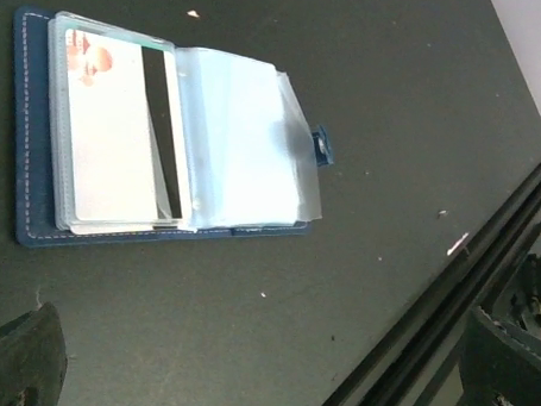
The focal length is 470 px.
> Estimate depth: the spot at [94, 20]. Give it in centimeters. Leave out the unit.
20.8
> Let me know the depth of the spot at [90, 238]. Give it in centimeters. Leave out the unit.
19.3
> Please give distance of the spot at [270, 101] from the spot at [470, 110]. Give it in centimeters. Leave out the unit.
29.4
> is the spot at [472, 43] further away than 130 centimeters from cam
Nope
